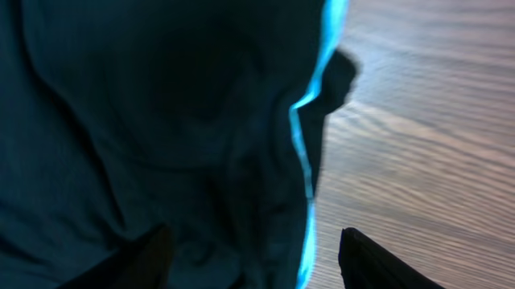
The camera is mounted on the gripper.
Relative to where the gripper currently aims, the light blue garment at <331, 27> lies 5 centimetres right and 7 centimetres up.
